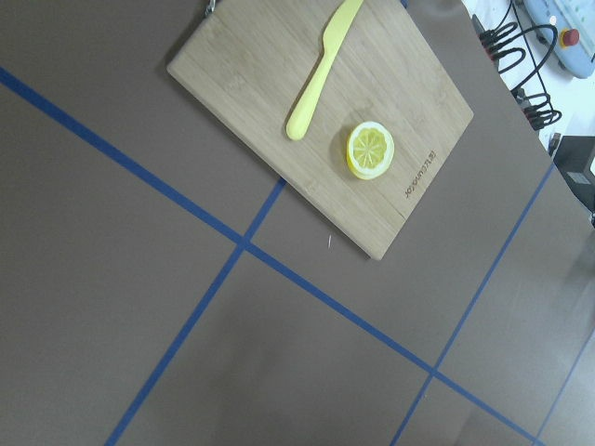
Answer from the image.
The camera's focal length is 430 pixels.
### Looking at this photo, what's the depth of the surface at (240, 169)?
Approximately 44.9 centimeters

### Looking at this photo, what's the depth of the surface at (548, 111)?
Approximately 76.7 centimeters

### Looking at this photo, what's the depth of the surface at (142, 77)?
Approximately 38.6 centimeters

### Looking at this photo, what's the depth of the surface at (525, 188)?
Approximately 69.8 centimeters

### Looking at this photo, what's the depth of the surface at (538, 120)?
Approximately 77.3 centimeters

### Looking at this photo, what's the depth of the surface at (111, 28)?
Approximately 36.6 centimeters

